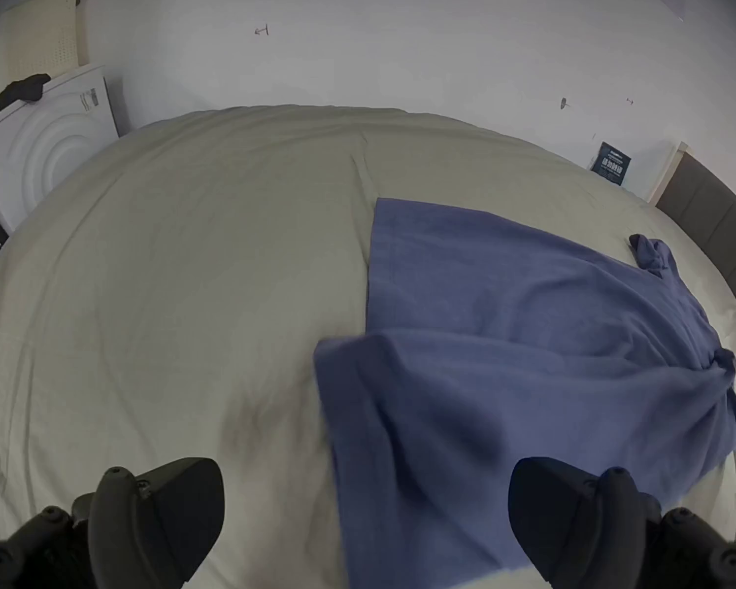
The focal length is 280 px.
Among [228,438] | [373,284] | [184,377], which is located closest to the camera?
[228,438]

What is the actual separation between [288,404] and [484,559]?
0.136 metres

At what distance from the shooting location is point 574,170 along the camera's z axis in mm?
585

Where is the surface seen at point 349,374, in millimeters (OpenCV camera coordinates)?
(-11, 46, 154)

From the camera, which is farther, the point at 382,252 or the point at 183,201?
the point at 183,201

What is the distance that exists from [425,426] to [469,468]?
33mm

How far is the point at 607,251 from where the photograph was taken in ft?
0.991

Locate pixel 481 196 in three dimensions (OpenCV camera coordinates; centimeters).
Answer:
(14.4, -12.8, 32.9)

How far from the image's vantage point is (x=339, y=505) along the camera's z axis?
10.7cm

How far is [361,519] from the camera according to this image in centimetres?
10.2

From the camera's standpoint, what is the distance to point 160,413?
0.414 feet

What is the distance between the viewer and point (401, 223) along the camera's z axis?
0.259 metres

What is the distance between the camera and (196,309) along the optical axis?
0.178 metres

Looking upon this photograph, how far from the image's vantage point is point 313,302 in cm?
19.0

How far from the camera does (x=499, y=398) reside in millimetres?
147

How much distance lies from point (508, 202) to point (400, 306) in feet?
0.824

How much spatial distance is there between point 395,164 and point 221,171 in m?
0.240

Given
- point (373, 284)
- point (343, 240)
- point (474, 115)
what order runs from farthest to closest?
point (474, 115)
point (343, 240)
point (373, 284)

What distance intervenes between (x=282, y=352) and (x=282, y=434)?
0.050 meters

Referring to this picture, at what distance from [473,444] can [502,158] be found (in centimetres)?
53.7

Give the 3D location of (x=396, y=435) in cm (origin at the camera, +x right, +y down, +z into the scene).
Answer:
(1.5, 7.4, 13.4)

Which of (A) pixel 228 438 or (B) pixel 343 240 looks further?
(B) pixel 343 240

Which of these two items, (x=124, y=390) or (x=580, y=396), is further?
(x=580, y=396)
